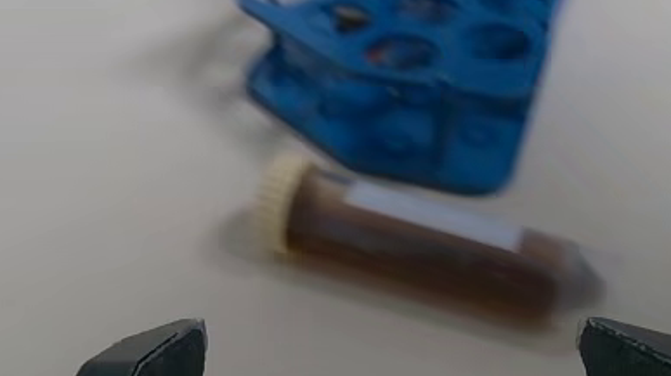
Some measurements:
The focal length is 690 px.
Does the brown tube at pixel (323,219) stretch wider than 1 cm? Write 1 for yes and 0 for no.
1
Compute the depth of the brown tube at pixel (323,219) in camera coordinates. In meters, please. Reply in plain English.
Along the camera's viewing axis, the brown tube at pixel (323,219) is 0.229 m out.
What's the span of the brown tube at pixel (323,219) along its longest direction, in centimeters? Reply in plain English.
The real-world length of the brown tube at pixel (323,219) comes to approximately 11.3 cm.
